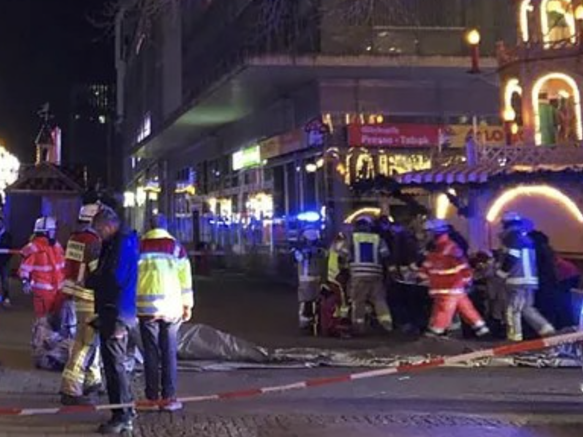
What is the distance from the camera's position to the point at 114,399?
6559 millimetres

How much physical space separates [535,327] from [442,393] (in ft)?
10.5

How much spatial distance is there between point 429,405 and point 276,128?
16.8 m

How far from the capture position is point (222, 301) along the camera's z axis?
1713cm

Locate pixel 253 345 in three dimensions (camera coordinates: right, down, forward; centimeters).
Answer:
(-49, 162, 1017)

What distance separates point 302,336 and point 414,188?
6468 mm

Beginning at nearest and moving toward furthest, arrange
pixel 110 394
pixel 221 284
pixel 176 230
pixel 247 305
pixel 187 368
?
1. pixel 110 394
2. pixel 187 368
3. pixel 247 305
4. pixel 221 284
5. pixel 176 230

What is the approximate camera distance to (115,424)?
6474 millimetres

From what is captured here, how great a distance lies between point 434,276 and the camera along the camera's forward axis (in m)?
11.0

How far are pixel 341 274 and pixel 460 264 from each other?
2139 millimetres

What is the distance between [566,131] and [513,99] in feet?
6.38

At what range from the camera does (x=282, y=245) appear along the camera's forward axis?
76.2 feet

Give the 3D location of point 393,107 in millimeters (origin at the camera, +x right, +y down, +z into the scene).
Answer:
(2639, -2864, 20573)

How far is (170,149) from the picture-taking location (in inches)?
1551

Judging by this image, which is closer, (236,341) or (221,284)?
(236,341)

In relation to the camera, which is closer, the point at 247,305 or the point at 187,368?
the point at 187,368

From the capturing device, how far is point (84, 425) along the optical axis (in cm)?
675

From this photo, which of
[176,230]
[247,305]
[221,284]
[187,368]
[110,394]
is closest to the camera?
[110,394]

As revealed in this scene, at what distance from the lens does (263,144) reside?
2411 cm

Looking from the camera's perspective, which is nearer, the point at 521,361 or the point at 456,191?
the point at 521,361

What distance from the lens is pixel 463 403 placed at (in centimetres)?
773

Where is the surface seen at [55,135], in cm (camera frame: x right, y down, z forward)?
(-1197, -419, 4004)

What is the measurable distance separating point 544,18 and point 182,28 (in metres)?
23.7
